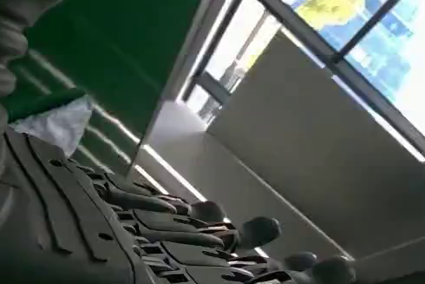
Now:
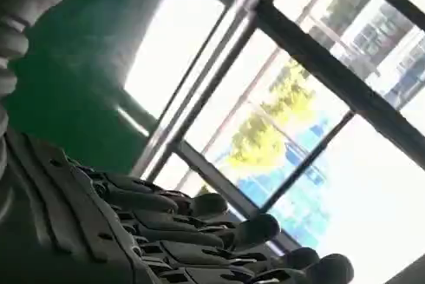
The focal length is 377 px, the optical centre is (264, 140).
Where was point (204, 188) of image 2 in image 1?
[279, 34]
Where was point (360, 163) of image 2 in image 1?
out of view
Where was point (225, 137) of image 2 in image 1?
out of view
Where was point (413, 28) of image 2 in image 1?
out of view
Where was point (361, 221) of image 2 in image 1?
out of view
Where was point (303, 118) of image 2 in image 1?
out of view
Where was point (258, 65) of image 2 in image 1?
out of view
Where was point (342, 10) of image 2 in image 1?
out of view
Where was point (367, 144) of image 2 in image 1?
out of view
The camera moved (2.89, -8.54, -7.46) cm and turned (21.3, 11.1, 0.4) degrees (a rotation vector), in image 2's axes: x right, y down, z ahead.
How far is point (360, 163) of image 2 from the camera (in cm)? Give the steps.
In image 1: out of view, so can't triangulate
Depth ≈ 275.9 cm
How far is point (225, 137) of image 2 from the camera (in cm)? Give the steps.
In image 1: out of view, so can't triangulate
Depth ≈ 305.8 cm
